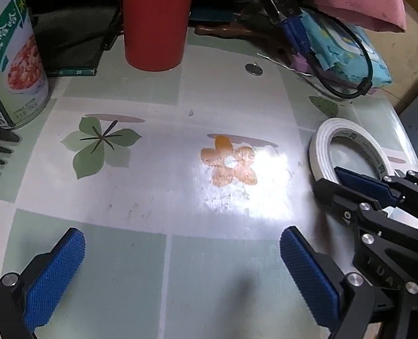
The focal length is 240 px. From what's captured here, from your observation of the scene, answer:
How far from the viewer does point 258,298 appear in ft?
0.404

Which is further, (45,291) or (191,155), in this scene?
(191,155)

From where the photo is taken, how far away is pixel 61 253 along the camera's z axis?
81 mm

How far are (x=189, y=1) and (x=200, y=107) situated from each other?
0.090 meters

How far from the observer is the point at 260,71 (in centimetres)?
22.9

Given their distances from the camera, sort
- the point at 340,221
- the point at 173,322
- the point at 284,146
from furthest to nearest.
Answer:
the point at 284,146 → the point at 340,221 → the point at 173,322

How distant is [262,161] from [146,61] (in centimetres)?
12.8

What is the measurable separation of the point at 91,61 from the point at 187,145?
0.123 meters

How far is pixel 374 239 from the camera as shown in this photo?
0.098 metres

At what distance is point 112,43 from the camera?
0.674 ft

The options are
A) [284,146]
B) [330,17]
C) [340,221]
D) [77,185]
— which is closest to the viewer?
[77,185]

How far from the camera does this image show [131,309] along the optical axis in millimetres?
106

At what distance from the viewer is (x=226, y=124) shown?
0.183m

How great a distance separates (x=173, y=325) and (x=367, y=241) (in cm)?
10.9

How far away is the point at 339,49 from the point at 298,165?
14.8 centimetres

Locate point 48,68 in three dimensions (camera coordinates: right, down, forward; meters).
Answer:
(-0.143, -0.092, 0.165)

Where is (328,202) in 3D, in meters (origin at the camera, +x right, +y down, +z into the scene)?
(0.086, 0.024, 0.155)

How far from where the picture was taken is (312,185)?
17.2cm

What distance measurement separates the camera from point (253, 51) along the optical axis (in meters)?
0.249

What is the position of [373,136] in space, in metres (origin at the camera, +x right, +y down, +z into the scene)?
(0.194, -0.036, 0.228)

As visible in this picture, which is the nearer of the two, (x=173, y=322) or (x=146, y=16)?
(x=173, y=322)

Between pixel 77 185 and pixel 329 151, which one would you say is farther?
pixel 329 151

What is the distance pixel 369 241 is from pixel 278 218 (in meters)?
0.066
